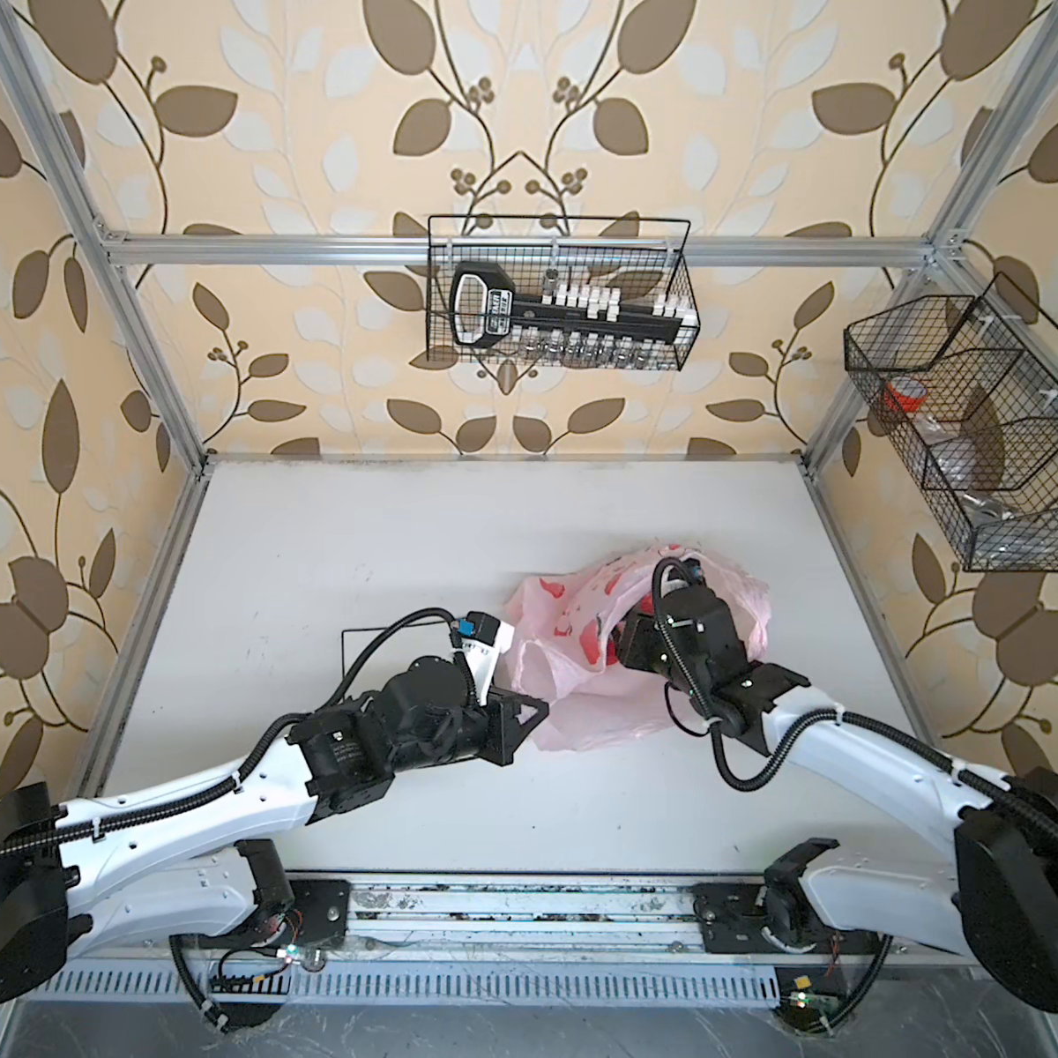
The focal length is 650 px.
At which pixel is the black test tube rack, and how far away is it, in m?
(567, 322), 0.866 m
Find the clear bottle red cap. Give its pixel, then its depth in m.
(974, 473), 0.813 m
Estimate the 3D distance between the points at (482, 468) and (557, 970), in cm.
79.4
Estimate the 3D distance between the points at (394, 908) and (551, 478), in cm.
77.1
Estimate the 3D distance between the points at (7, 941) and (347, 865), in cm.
44.4
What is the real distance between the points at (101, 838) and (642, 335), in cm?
80.2
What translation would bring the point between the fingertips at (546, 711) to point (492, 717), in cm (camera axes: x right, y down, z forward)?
-6.4, -1.8, -8.4
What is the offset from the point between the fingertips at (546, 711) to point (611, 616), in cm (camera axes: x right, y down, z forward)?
8.7, -9.7, 6.3
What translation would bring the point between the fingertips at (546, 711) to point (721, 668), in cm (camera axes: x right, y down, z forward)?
17.2, -6.1, -6.2
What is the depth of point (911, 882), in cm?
53.1
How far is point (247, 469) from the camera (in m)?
1.23
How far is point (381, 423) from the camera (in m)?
1.20
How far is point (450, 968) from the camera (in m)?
0.72
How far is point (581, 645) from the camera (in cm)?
83.4
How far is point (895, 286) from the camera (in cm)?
99.3
